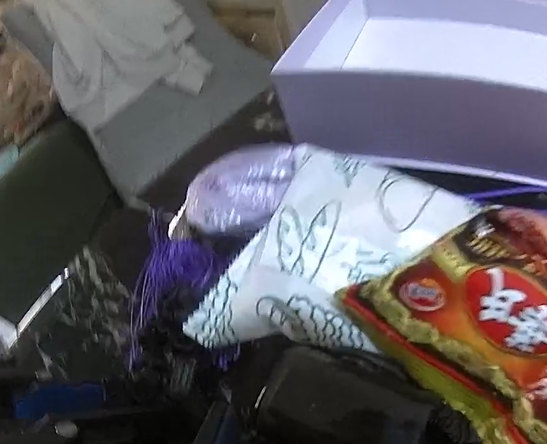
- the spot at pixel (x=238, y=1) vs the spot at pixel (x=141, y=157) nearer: spot at pixel (x=141, y=157)
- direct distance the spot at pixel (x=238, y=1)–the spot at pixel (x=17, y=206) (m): 0.71
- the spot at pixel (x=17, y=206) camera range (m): 0.77
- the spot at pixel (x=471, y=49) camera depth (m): 0.27
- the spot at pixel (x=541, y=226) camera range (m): 0.09
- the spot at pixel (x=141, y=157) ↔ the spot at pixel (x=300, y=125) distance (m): 0.61
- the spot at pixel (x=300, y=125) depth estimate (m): 0.21
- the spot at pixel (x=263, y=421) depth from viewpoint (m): 0.09
